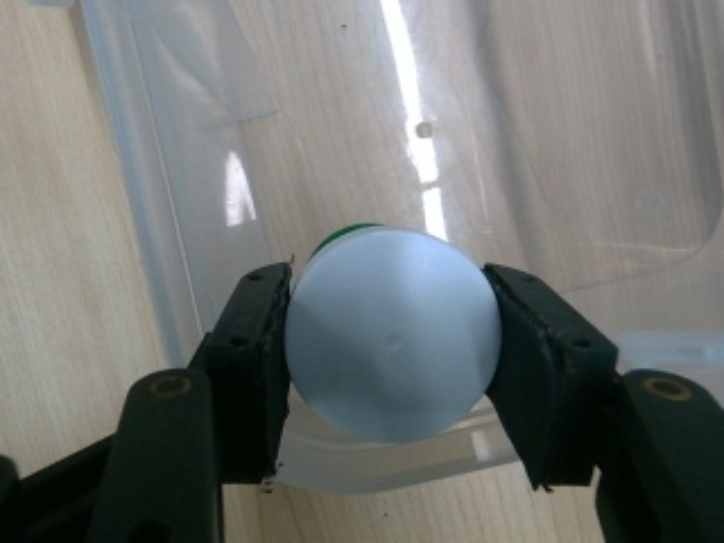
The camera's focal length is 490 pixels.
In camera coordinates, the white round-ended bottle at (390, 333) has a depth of 8.6 centimetres.
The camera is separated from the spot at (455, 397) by 8.8 centimetres.
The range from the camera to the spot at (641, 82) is 18.8 centimetres.
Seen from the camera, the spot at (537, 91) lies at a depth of 18.7 centimetres.
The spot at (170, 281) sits 18.7 centimetres from the camera.
